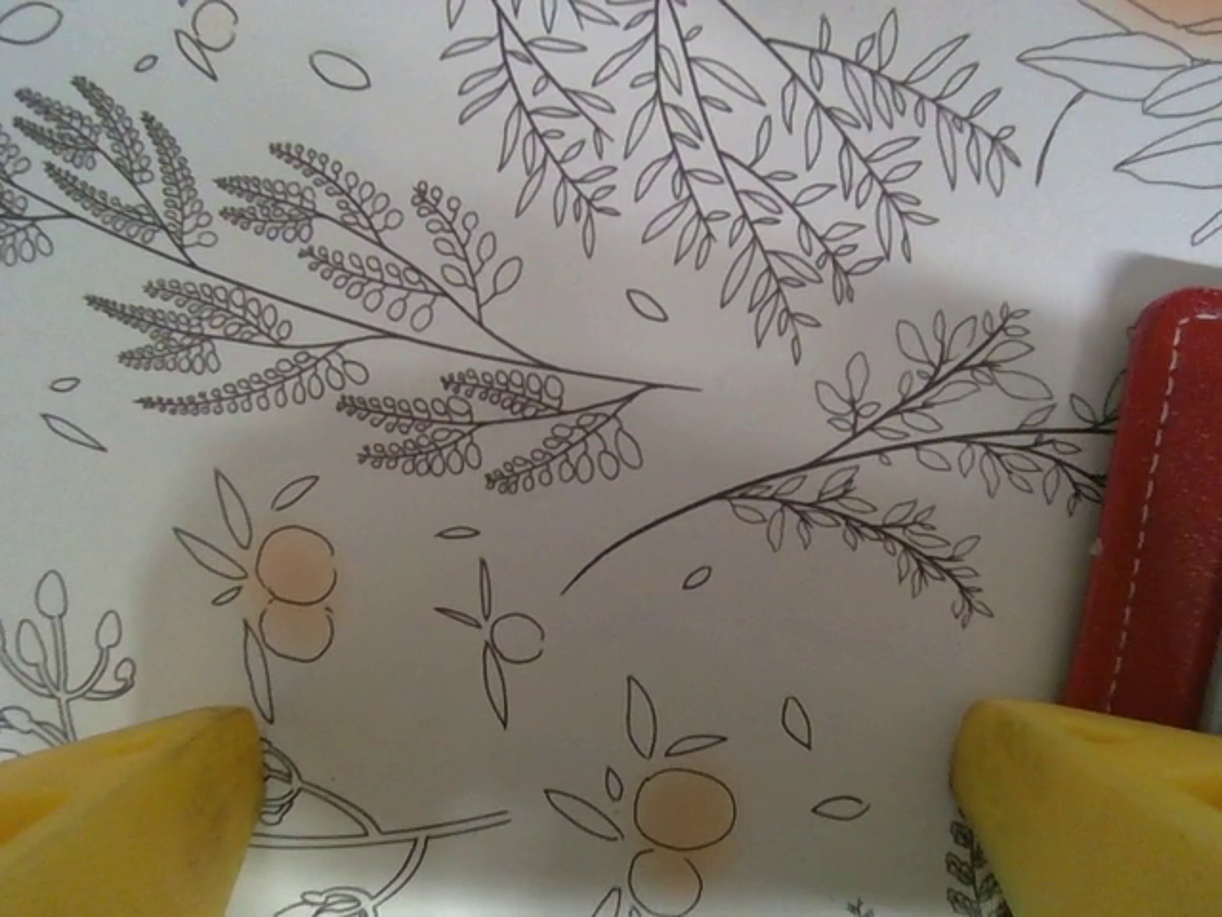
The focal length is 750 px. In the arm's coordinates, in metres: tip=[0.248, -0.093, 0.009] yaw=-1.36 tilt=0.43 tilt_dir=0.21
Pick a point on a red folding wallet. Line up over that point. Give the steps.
Red folding wallet: pixel (1152, 621)
Where the gripper would land: (631, 732)
Gap right in the image ~ 0.061 m
Gap up in the image ~ 0.014 m
Image right, in the arm's axes = (cos(yaw), sin(yaw)) = (cos(-1.36), sin(-1.36)) = (0.209, -0.978)
Image up, in the arm's axes = (-sin(yaw), cos(yaw)) = (0.978, 0.209)
Move = gap right * image right + gap up * image up = 0.061 * (0.209, -0.978) + 0.014 * (0.978, 0.209) = (0.026, -0.057) m
New position = tip + move = (0.248, -0.093) + (0.026, -0.057) = (0.274, -0.150) m
Distance to move = sqrt(0.026**2 + (-0.057)**2) = 0.063 m
Lined up before moving (within 0.02 m)? 0.063 >= 0.02, so no
